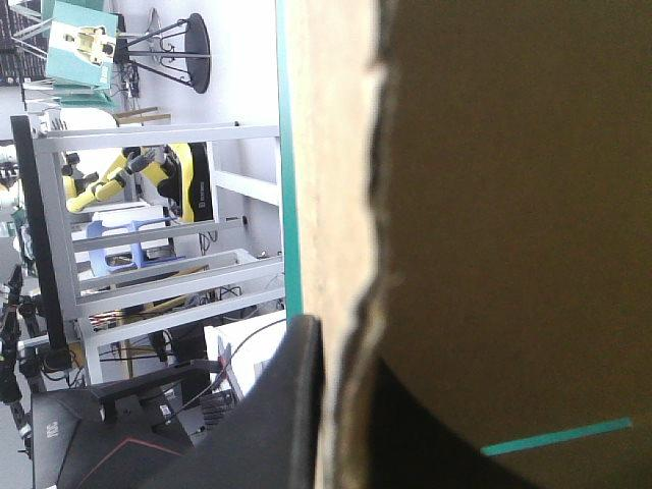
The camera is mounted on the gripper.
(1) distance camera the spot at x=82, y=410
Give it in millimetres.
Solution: 1557 millimetres
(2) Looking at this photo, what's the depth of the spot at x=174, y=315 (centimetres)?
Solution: 215.8 centimetres
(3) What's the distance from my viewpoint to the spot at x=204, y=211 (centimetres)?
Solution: 348.8 centimetres
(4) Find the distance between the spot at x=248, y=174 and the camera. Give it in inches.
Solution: 120.0 inches
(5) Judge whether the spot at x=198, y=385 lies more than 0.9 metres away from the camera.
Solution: Yes
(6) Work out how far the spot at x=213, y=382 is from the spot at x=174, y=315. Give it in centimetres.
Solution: 51.2 centimetres
